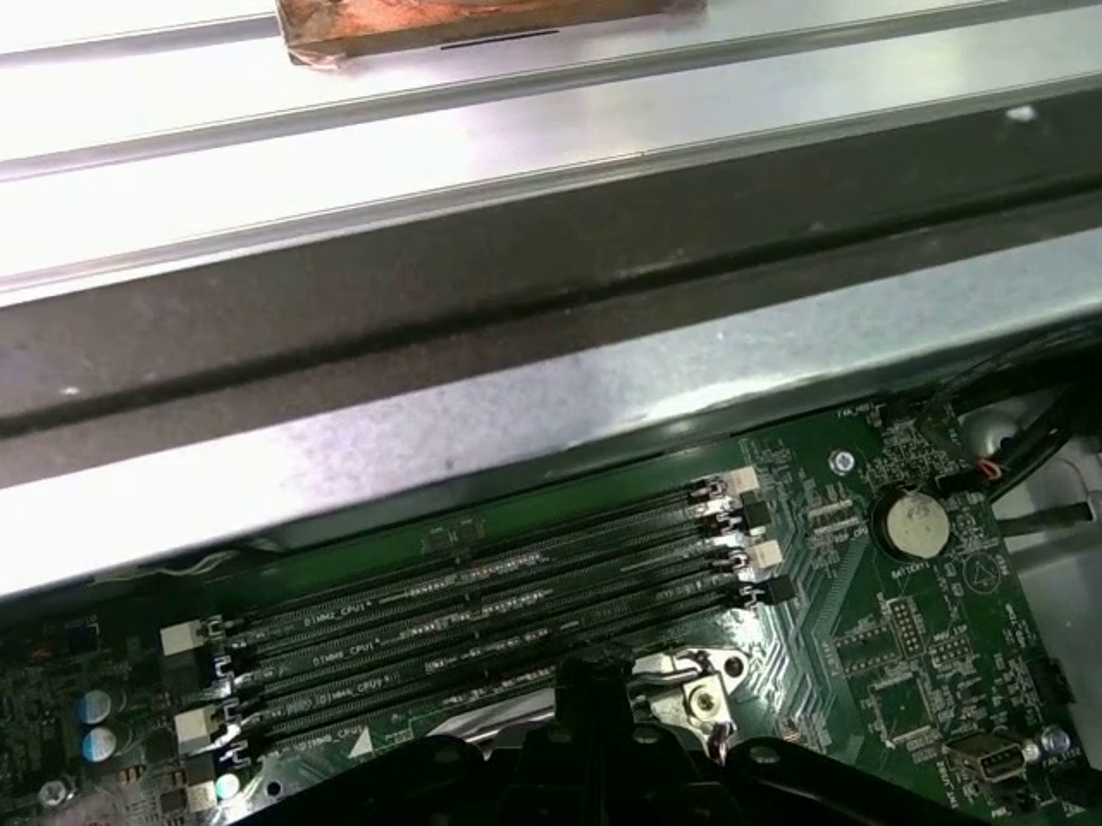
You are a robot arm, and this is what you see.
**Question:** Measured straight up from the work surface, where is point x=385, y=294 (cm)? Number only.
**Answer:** 16.7

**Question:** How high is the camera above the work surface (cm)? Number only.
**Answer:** 21.2

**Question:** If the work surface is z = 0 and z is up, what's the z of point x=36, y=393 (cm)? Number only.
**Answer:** 16.7

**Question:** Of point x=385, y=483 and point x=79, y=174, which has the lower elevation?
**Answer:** point x=79, y=174

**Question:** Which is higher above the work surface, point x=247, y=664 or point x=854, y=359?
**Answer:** point x=854, y=359

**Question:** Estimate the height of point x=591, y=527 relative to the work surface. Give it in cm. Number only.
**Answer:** 1.7

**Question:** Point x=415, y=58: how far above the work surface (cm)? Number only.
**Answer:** 0.0

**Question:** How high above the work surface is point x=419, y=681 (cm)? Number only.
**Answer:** 1.6

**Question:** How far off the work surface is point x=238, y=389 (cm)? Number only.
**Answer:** 16.6

